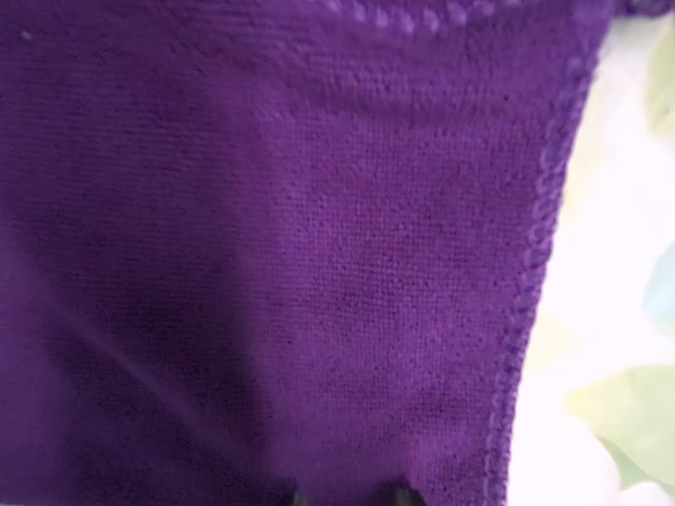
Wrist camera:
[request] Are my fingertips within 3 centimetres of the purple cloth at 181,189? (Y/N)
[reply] N
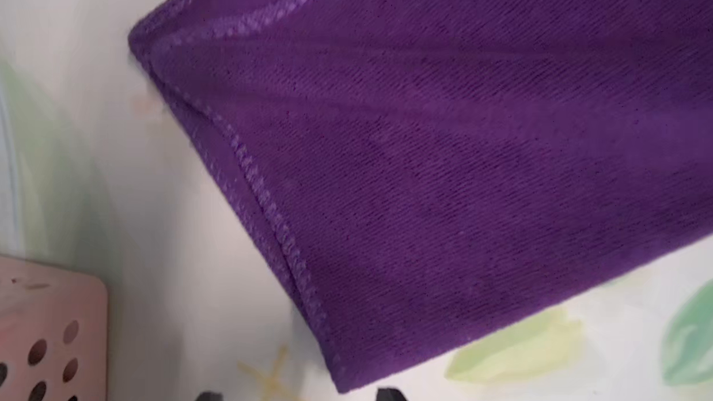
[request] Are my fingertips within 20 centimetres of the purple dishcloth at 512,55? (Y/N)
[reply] Y
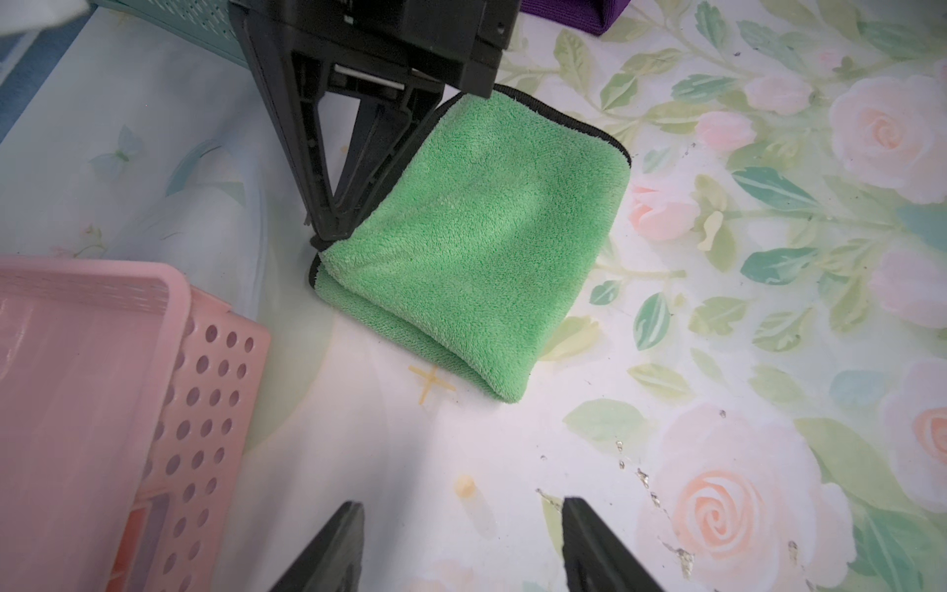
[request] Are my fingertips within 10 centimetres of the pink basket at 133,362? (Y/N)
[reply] N
